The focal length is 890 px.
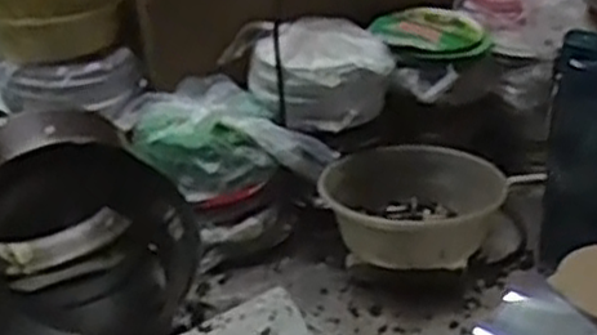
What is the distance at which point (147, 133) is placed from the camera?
1.038m

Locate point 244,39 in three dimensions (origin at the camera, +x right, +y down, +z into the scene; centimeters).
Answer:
(-6.0, -15.0, 111.3)

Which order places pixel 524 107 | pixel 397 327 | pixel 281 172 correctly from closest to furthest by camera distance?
pixel 397 327 < pixel 281 172 < pixel 524 107

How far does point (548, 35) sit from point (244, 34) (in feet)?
1.222

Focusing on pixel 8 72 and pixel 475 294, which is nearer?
pixel 475 294

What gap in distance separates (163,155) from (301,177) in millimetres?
151

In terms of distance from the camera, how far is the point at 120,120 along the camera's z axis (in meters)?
1.066

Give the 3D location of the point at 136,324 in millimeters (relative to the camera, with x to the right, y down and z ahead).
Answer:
(-153, 151, 885)

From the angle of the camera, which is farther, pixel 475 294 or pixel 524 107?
pixel 524 107

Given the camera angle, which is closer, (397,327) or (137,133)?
(397,327)

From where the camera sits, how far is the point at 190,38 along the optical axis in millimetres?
1172

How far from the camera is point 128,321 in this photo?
2.912 feet

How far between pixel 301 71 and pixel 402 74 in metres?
0.128

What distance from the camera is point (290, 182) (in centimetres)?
103.5

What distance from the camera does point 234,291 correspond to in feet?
3.331

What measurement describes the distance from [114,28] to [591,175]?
0.576 m

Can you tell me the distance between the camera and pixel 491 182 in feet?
3.442

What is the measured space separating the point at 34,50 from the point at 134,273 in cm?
26.2

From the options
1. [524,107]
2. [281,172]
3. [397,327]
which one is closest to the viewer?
[397,327]

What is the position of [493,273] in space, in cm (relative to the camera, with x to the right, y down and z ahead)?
(21.4, 11.6, 96.7)

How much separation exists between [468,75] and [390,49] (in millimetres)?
101

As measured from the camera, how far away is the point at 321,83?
3.325ft

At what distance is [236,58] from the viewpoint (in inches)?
44.43
